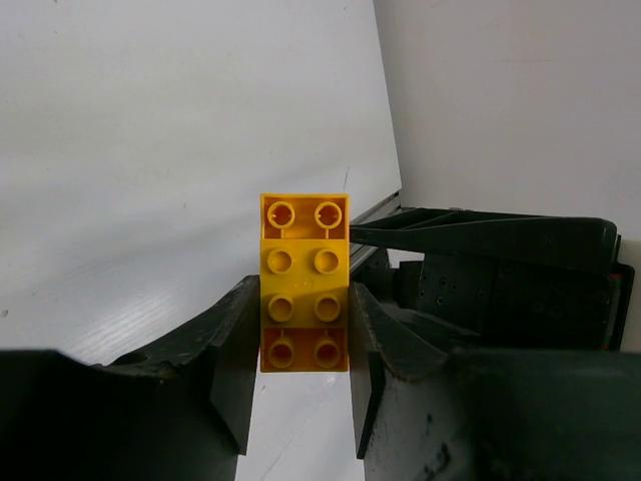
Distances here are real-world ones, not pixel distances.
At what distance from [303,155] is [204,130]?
171 mm

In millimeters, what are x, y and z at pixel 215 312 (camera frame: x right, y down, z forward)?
(-28, 18, 106)

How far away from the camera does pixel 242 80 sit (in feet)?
1.441

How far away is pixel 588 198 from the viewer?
703mm

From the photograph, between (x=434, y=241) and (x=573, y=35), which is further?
(x=573, y=35)

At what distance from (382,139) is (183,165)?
0.474 meters

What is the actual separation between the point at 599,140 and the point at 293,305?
0.747 m

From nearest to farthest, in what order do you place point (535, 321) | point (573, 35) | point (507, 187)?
point (535, 321) < point (573, 35) < point (507, 187)

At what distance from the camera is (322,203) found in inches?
5.50

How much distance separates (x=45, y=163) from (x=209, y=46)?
0.209m

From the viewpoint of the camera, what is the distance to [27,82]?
265 millimetres

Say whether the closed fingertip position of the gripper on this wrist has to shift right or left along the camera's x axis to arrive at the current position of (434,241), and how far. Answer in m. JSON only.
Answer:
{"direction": "right", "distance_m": 0.058}

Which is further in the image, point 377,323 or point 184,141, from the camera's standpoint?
point 184,141

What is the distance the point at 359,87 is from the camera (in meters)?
0.678

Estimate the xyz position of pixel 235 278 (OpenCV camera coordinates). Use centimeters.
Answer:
(-9.2, 3.7, 42.6)

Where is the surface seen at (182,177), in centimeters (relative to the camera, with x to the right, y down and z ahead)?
(-13.0, -6.2, 37.0)

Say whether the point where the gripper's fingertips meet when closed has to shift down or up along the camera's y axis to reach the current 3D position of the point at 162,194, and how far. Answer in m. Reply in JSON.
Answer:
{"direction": "up", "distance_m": 0.061}

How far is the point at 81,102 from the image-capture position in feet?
0.964

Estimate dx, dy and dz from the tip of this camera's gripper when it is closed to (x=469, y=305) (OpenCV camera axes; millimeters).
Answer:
(77, 12, 37)

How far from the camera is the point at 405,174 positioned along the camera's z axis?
0.877 meters

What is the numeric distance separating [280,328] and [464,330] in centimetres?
9.3

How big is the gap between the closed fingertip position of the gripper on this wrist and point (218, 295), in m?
0.278

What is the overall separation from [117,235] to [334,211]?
242 millimetres

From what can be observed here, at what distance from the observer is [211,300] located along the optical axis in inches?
15.63

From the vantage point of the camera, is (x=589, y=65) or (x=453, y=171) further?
(x=453, y=171)

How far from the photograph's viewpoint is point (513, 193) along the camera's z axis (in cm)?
77.0

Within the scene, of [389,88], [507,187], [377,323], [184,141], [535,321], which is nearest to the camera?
[377,323]
